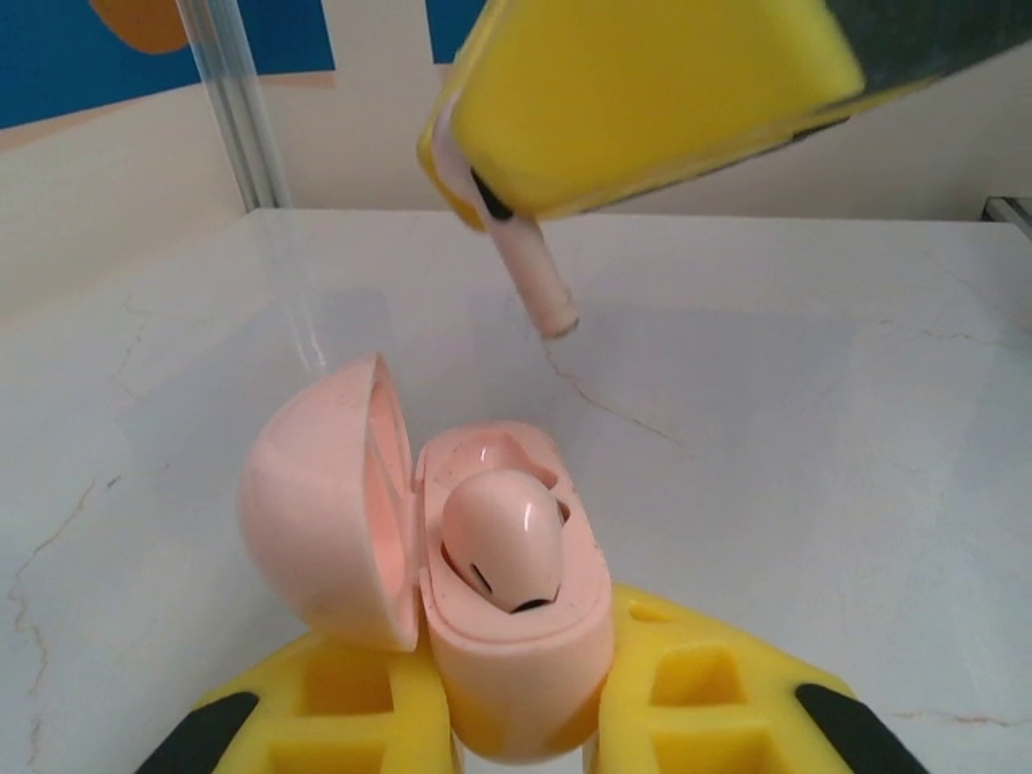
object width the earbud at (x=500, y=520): 0.014 m
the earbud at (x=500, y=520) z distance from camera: 0.069 m
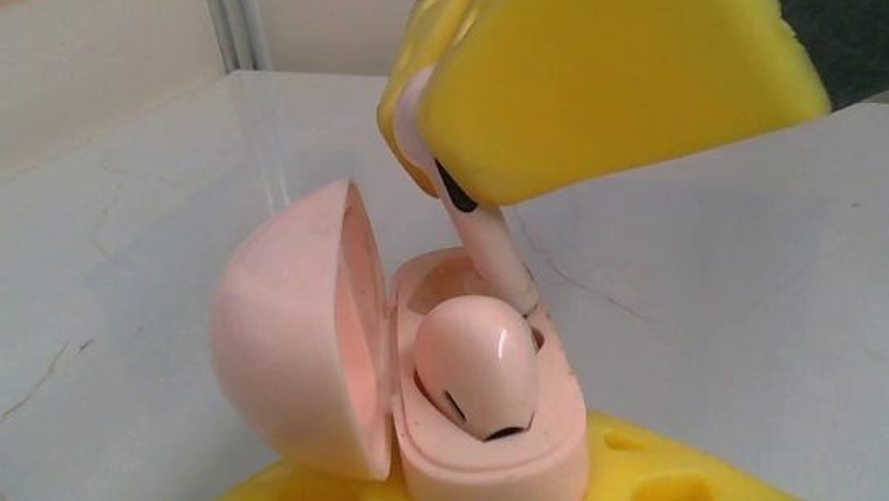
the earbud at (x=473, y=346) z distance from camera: 0.069 m
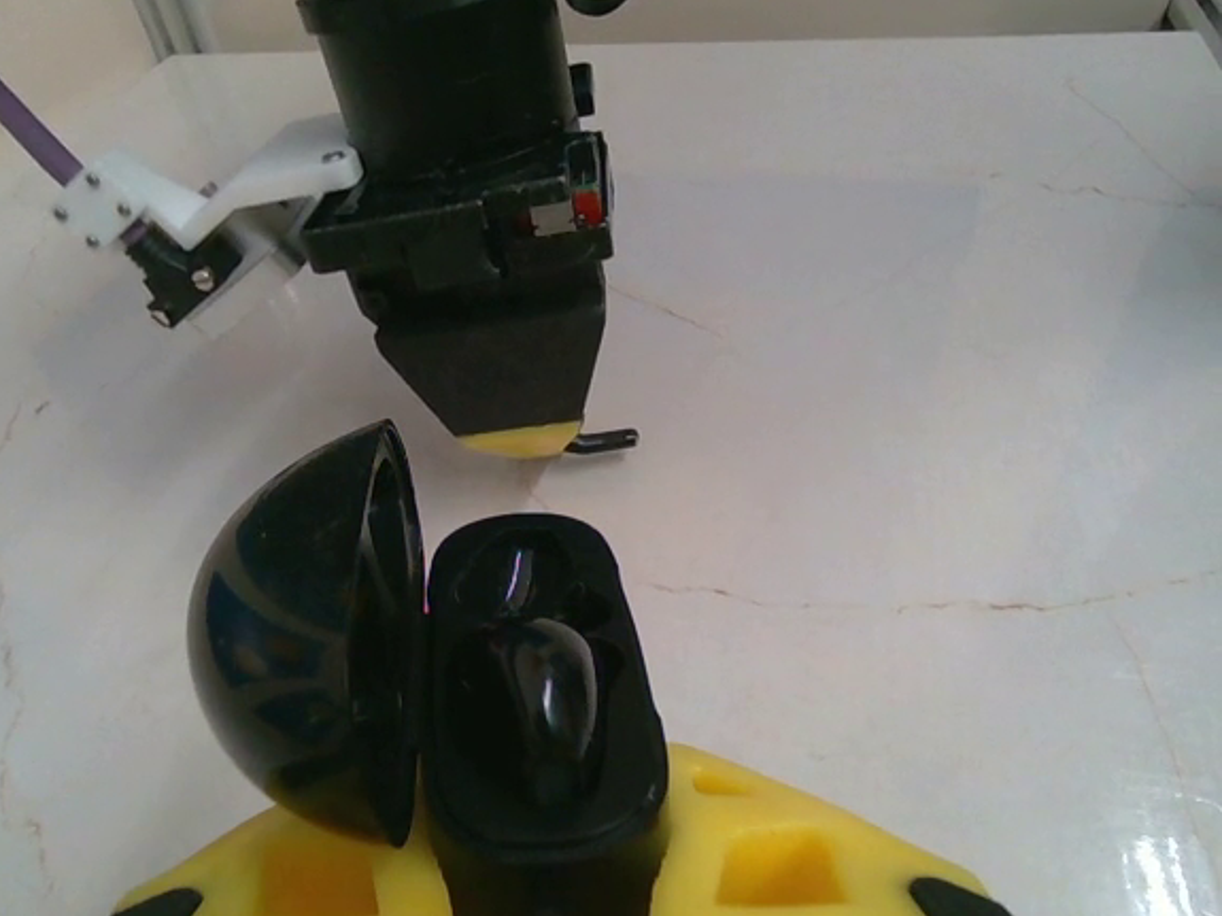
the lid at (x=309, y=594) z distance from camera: 0.072 m
